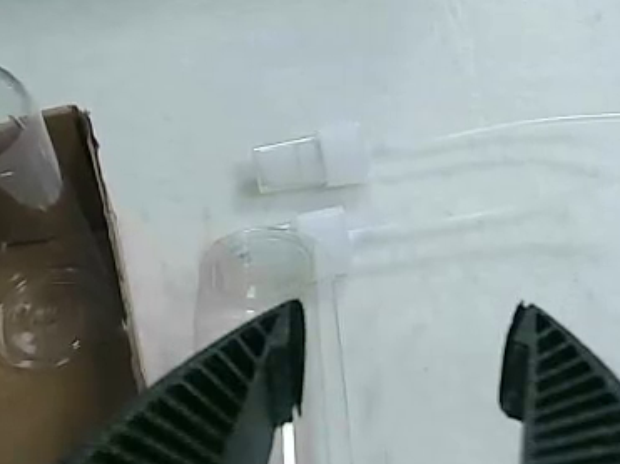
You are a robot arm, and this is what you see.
distance from camera to the spot at pixel (x=373, y=45)? Round it.
35 cm
What's the distance to the spot at pixel (x=253, y=314) from the camera position? Round it.
25 cm
Let me know the depth of the spot at pixel (x=498, y=25). Round it.
36 cm
